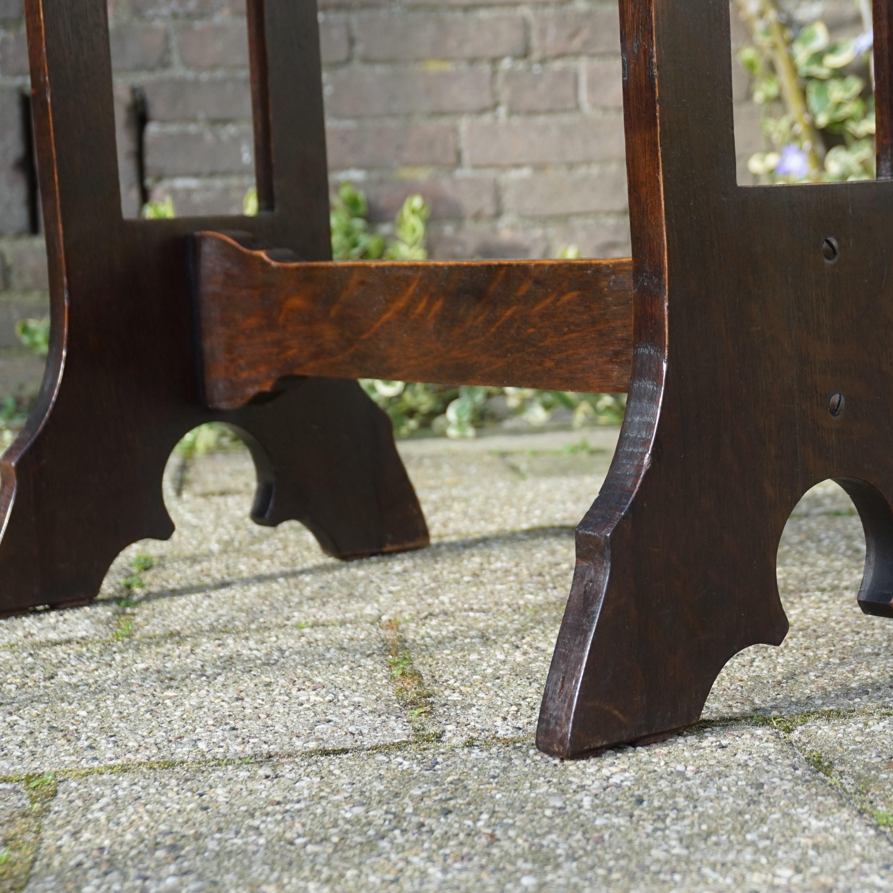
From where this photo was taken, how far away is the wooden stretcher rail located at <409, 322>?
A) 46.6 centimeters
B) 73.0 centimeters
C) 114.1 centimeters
C) 114.1 centimeters
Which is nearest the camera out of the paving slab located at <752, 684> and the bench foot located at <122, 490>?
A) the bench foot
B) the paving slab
B) the paving slab
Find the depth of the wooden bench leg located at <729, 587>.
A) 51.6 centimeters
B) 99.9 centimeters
B) 99.9 centimeters
